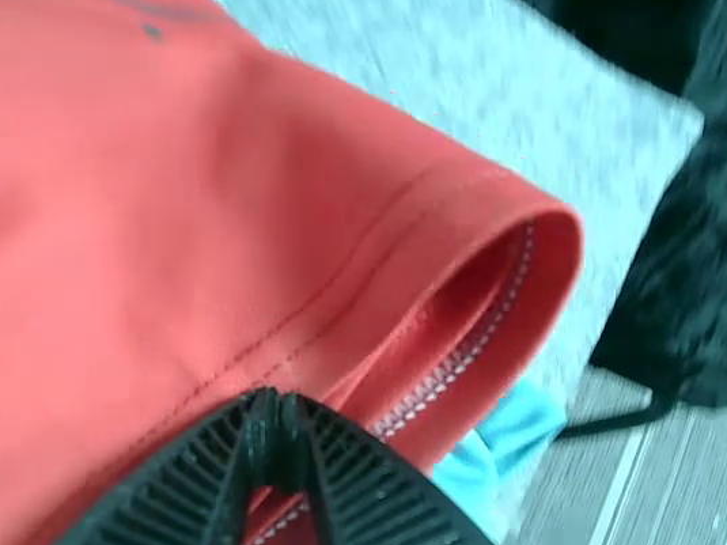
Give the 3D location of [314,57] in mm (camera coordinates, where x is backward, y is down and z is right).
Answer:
(-263, -91, -21)

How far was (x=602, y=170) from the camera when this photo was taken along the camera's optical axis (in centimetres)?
28.5

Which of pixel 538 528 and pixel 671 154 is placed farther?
pixel 538 528

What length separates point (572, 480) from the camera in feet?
3.098

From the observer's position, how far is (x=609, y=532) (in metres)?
0.935

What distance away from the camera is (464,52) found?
0.285 meters

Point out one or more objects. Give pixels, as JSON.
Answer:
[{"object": "red shirt", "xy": [117, 208]}]

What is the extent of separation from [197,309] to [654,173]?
0.793ft

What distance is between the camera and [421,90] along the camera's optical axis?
27.3 centimetres

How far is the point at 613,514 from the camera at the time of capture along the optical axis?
94.6 centimetres

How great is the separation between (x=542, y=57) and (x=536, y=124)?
36 millimetres

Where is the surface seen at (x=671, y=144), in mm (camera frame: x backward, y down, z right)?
(-301, -62, 149)

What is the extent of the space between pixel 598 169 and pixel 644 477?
0.863 meters

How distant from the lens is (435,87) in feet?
0.905

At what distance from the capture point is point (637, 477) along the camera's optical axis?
97.8 cm

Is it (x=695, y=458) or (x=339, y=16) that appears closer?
(x=339, y=16)

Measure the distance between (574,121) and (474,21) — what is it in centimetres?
6.6

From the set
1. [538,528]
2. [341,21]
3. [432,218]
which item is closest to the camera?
[432,218]
